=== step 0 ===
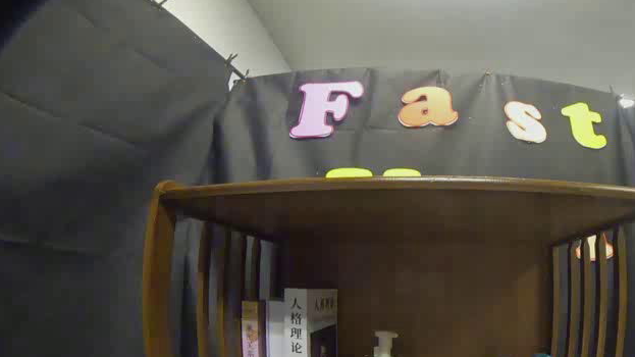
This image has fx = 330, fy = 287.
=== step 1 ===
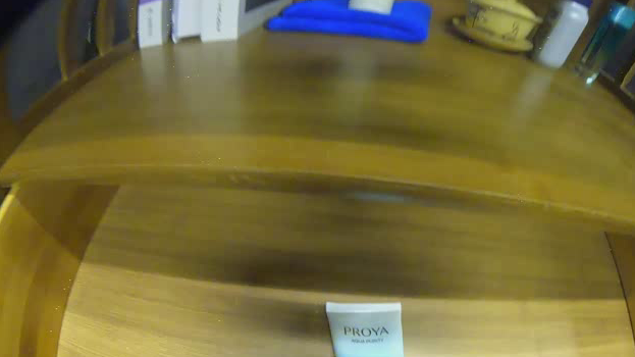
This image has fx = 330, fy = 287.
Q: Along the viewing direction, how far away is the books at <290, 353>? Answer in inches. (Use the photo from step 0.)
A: 15.7
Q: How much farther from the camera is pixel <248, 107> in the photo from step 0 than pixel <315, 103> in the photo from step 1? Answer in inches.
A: 48.1
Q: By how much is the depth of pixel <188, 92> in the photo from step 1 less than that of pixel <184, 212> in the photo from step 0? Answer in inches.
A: 8.5
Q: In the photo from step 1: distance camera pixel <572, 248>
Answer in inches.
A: 8.3
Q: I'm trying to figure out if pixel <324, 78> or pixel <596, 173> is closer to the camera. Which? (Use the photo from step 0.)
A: pixel <596, 173>
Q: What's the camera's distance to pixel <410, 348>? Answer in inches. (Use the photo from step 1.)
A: 6.6
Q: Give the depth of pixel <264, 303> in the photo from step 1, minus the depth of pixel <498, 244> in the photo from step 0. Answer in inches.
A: -12.6
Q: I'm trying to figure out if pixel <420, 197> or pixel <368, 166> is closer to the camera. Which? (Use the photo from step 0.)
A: pixel <420, 197>
